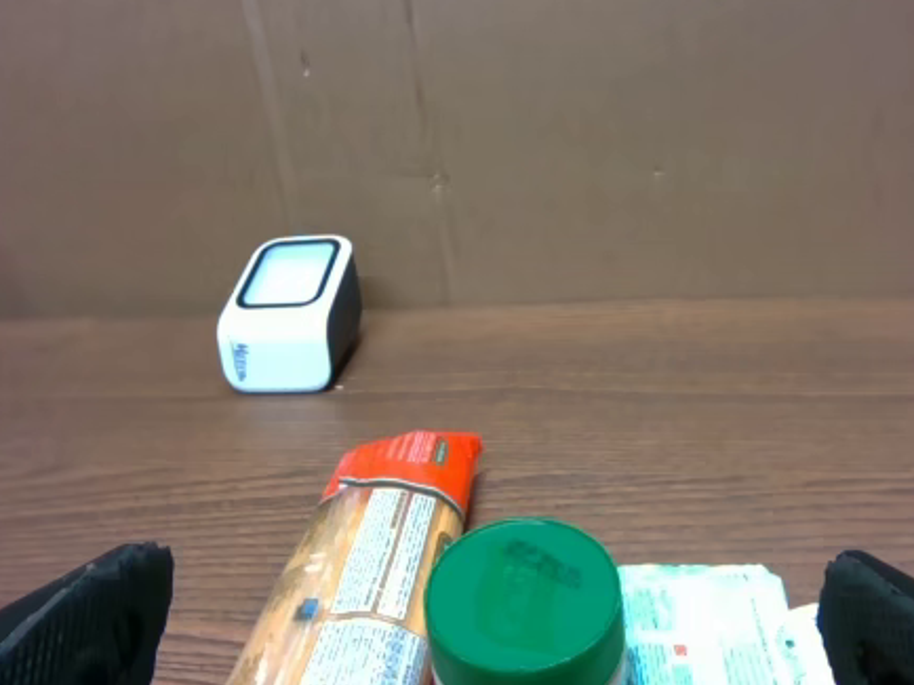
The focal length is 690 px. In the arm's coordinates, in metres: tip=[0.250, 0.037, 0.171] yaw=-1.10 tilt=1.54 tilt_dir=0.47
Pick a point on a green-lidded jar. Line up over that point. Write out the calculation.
Green-lidded jar: pixel (525, 612)
Where the gripper would land: below the picture
Error right in the picture ≈ -0.002 m
Error up in the picture ≈ 0.083 m
Picture right, in the arm's axes = (cos(yaw), sin(yaw)) = (cos(-1.10), sin(-1.10)) = (0.454, -0.891)
Picture up, in the arm's axes = (-sin(yaw), cos(yaw)) = (0.891, 0.454)
Move = error right × picture right + error up × picture up = -0.002 × (0.454, -0.891) + 0.083 × (0.891, 0.454) = (0.073, 0.039) m
New position = tip + move = (0.250, 0.037) + (0.073, 0.039) = (0.323, 0.076) m
Length of the move = √(0.073² + 0.039²) = 0.083 m
Lined up already (within 0.02 m)? 0.083 ≥ 0.02, so no
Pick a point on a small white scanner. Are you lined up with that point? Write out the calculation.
Small white scanner: pixel (289, 317)
Where the gripper would land: below the picture
Error right in the picture ≈ -0.171 m
Error up in the picture ≈ 0.392 m
Picture right, in the arm's axes = (cos(yaw), sin(yaw)) = (cos(-1.10), sin(-1.10)) = (0.454, -0.891)
Picture up, in the arm's axes = (-sin(yaw), cos(yaw)) = (0.891, 0.454)
Move = error right × picture right + error up × picture up = -0.171 × (0.454, -0.891) + 0.392 × (0.891, 0.454) = (0.272, 0.330) m
New position = tip + move = (0.250, 0.037) + (0.272, 0.330) = (0.522, 0.367) m
Length of the move = √(0.272² + 0.330²) = 0.428 m
Lined up (within 0.02 m)? 0.428 ≥ 0.02, so no
